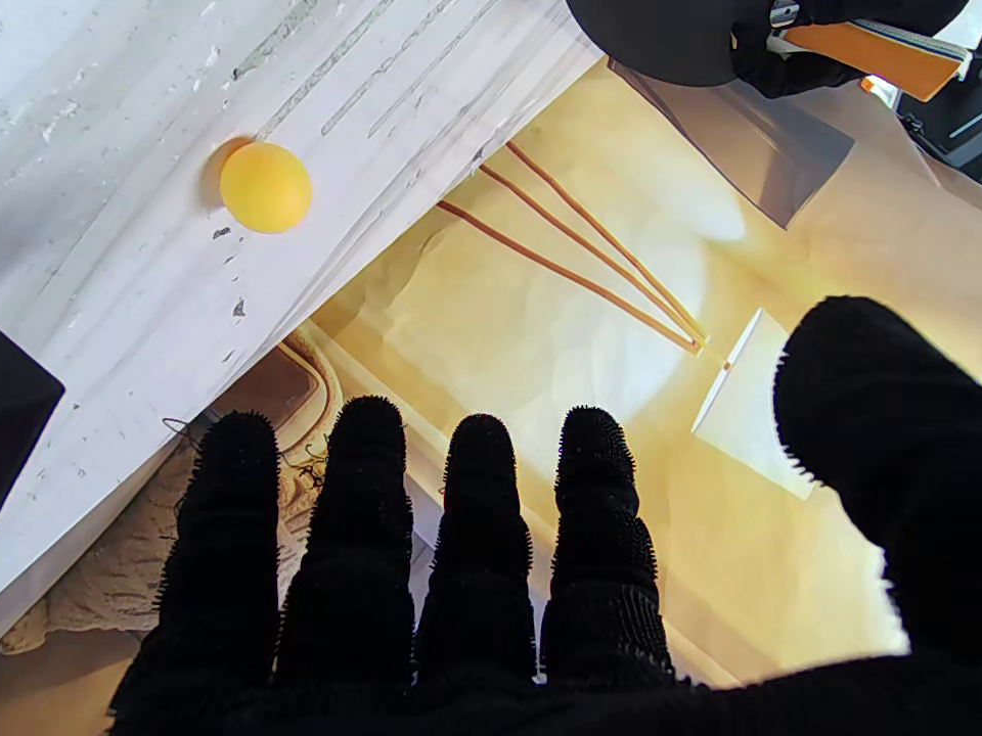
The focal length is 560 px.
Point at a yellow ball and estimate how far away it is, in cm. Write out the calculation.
Position in the image: (267, 190)
Edges: (236, 217), (296, 157)
Span in pixels = √((296 − 236)² + (217 − 157)²) = 85 px
Physical span ≈ 3.8 cm
Distance from the camera = focal length × physical span ÷ span in pixels = 560 × 3.8 ÷ 85 = 25.0 cm
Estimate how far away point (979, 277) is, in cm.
95.1
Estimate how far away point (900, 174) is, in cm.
99.4
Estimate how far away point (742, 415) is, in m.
0.69
